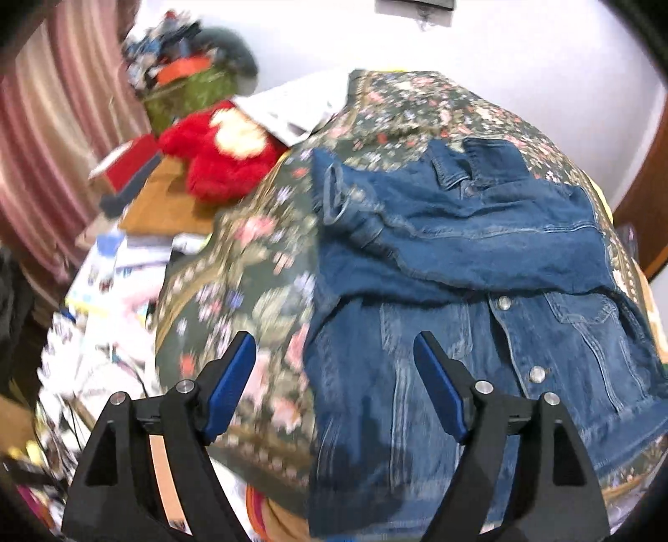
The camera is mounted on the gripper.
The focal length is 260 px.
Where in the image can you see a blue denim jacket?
(459, 258)

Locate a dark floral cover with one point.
(258, 258)

